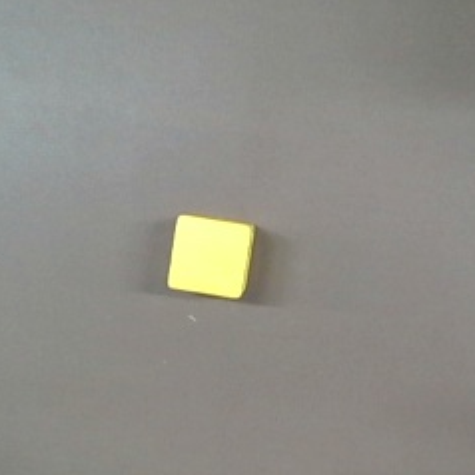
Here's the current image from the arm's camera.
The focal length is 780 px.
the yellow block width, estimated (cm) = 5.3
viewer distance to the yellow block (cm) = 51.4
